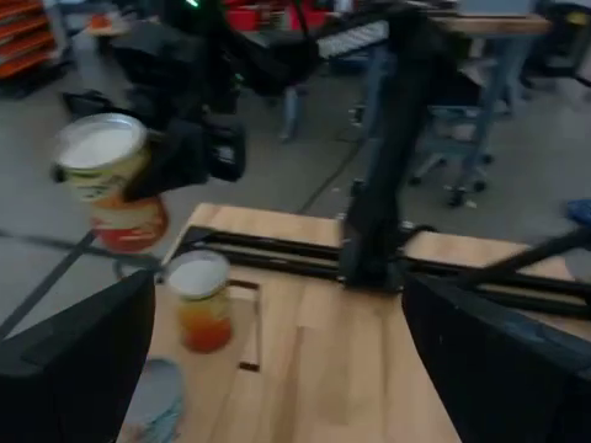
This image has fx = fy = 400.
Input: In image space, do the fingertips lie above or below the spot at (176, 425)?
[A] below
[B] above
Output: [B] above
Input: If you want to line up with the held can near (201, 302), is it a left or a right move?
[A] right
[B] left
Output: [B] left
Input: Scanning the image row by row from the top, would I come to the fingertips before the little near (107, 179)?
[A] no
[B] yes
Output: [A] no
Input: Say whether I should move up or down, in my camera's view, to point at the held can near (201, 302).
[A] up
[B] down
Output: [B] down
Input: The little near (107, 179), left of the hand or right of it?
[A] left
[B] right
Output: [A] left
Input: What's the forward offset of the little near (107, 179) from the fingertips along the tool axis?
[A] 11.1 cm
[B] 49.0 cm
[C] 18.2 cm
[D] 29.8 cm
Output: [C] 18.2 cm
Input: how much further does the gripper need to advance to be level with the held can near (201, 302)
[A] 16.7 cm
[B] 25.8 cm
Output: [B] 25.8 cm
